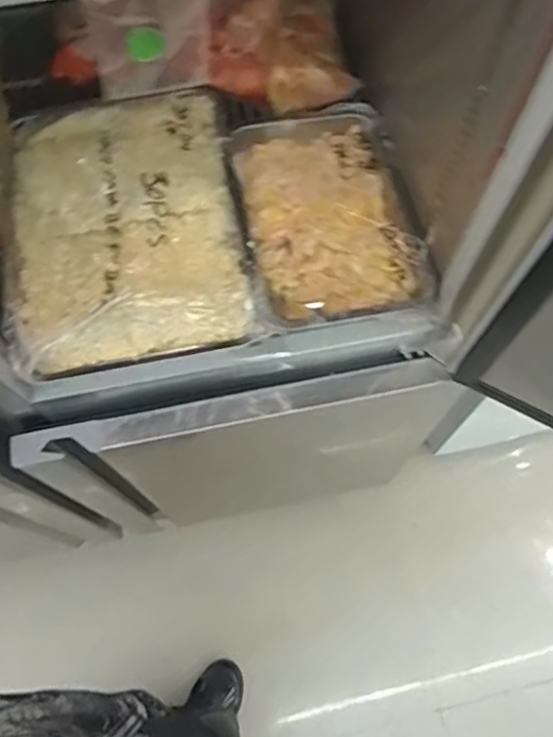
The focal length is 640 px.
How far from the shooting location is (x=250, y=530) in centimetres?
151.3

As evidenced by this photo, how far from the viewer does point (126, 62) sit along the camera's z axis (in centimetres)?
41.1

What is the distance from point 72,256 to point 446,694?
129.6 cm

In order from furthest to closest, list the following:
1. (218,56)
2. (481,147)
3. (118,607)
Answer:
(118,607), (218,56), (481,147)

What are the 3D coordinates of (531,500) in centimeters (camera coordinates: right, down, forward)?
(66.3, 34.2, 167.0)

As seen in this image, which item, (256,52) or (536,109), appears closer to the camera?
(536,109)

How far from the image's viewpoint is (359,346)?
0.80 m

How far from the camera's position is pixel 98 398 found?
0.79 meters

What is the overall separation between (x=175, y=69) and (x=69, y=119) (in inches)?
16.45

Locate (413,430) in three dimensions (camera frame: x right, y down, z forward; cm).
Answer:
(31.7, 14.2, 148.8)

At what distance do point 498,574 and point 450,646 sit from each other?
217 millimetres

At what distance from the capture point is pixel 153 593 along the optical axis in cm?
146.3

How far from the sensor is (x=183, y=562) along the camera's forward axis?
148.4 centimetres

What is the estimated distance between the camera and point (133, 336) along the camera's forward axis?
0.71 metres

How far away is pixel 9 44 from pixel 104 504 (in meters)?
0.93

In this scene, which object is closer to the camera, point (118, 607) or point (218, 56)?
point (218, 56)

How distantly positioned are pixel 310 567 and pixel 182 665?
0.35 metres

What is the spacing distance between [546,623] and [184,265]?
131.3cm

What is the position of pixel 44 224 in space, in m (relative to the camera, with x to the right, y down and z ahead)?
(-0.270, -0.169, 0.751)

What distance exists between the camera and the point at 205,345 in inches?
28.32

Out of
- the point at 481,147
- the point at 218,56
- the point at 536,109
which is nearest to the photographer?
the point at 536,109

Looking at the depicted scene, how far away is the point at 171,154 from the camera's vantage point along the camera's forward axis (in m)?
0.79
